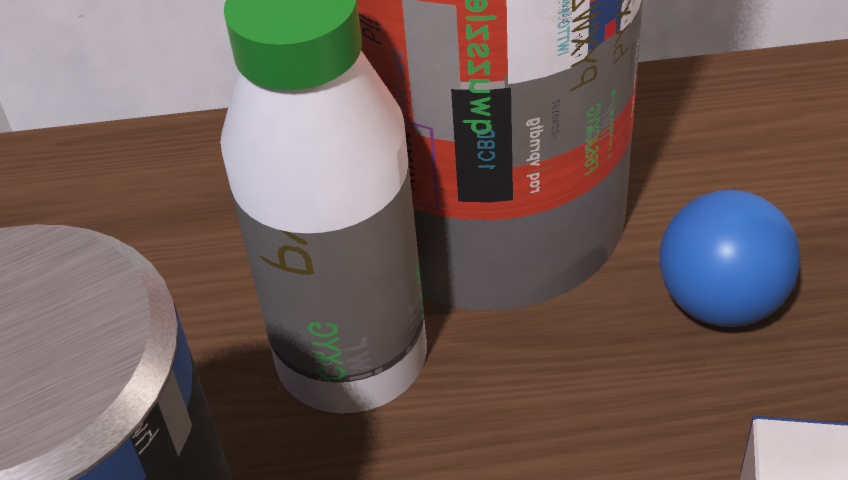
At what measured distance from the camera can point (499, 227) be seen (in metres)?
0.35

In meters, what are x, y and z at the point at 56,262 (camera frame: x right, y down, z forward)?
(-0.070, 0.004, 0.239)

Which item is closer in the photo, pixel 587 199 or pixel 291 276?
pixel 291 276

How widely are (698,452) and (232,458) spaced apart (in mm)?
130

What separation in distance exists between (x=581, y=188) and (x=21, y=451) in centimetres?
19.0

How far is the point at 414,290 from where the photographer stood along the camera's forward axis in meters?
0.34

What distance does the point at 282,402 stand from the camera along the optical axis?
36.3 centimetres

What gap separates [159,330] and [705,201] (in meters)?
0.18

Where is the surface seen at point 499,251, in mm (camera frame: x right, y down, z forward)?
(22, 3, 362)

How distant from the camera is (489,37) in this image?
30.5cm

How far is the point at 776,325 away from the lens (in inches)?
14.59

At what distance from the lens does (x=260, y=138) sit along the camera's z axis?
291 mm

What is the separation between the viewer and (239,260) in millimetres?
403

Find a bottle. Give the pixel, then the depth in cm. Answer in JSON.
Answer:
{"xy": [324, 203], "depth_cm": 29.7}

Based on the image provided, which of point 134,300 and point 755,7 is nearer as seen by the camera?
point 134,300

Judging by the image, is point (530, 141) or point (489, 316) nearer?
point (530, 141)

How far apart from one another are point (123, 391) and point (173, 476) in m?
0.03

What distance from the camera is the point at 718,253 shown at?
34.5 centimetres
